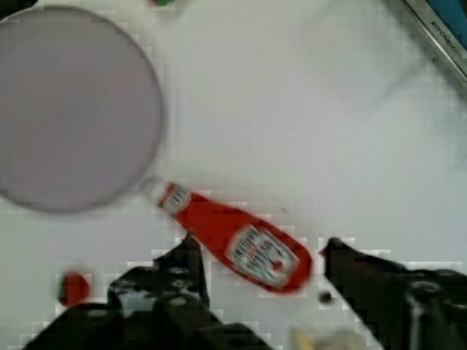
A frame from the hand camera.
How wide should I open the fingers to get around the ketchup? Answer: 6.2 centimeters.
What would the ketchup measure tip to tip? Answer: 18.3 centimeters.
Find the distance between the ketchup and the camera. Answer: 49.7 centimeters.
